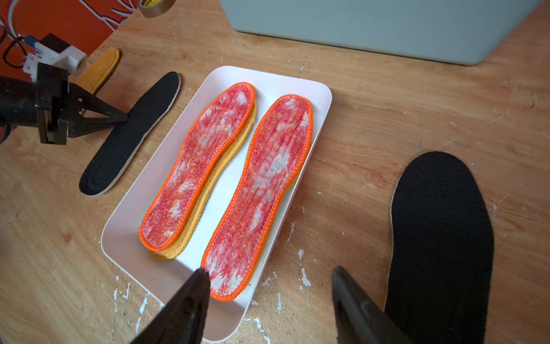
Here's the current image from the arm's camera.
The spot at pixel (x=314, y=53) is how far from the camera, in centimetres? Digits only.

32.5

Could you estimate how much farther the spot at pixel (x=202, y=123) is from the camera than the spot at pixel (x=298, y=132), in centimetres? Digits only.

4.0

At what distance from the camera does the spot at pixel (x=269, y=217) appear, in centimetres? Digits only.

20.7

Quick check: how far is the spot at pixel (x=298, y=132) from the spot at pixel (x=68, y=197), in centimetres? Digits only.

37.1

